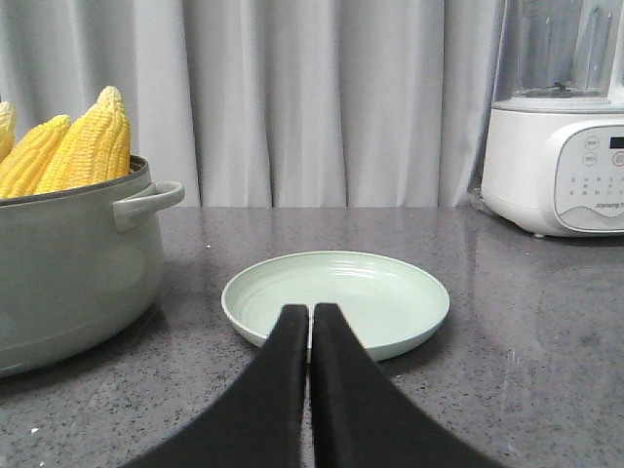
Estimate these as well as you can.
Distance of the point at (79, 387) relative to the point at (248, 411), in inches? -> approximately 13 inches
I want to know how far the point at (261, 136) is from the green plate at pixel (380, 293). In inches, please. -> approximately 16 inches
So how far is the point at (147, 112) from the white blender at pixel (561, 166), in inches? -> approximately 24 inches
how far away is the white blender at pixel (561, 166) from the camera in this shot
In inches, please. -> approximately 23 inches
